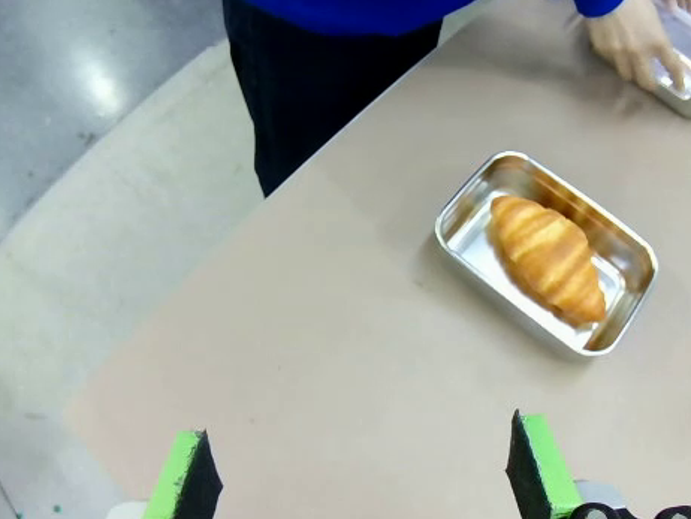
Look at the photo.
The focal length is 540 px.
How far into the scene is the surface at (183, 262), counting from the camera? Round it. 152 centimeters.
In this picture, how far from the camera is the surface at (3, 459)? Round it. 131 centimeters.
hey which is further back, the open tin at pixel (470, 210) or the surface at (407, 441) The open tin at pixel (470, 210).
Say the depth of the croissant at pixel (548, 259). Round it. 45 centimeters.
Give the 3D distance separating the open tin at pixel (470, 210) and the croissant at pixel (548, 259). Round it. 9 centimeters.
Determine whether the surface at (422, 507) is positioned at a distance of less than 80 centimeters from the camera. Yes.
